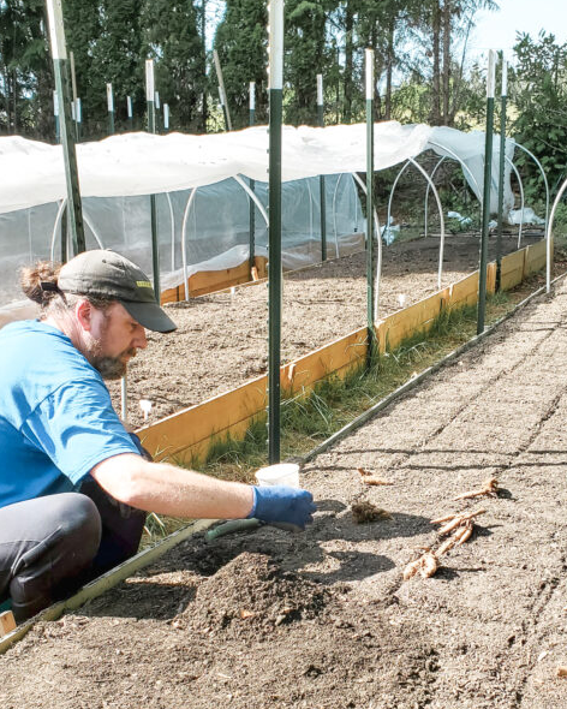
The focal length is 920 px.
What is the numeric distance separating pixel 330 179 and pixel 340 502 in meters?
11.0

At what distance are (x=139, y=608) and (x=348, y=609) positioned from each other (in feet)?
2.09

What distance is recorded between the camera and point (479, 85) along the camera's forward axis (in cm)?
2025

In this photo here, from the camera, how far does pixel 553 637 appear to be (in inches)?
101

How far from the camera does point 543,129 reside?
1662cm

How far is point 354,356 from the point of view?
20.6 ft

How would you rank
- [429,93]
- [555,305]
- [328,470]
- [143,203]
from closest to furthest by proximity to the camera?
[328,470] < [555,305] < [143,203] < [429,93]

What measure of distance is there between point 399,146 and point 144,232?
10.7 feet

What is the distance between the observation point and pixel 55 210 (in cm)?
950

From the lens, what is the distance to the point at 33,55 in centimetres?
2094

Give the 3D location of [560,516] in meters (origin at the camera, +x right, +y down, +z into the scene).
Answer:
(1.09, 0.63, 3.49)

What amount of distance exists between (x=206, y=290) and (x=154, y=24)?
43.3 feet

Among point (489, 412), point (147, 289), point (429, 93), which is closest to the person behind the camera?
point (147, 289)

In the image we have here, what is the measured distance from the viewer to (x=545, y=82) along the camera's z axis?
55.1 ft

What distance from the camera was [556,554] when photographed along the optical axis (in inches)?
123

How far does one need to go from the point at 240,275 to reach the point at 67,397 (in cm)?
890

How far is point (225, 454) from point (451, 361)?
2.19 metres

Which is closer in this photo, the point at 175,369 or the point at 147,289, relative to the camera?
the point at 147,289

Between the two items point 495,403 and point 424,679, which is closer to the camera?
point 424,679

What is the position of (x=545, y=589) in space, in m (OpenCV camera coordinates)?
(0.85, 0.76, 2.87)

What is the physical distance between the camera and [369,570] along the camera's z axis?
304 centimetres

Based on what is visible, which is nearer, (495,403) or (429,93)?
(495,403)

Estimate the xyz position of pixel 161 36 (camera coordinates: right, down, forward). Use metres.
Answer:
(-2.74, -7.15, 21.90)
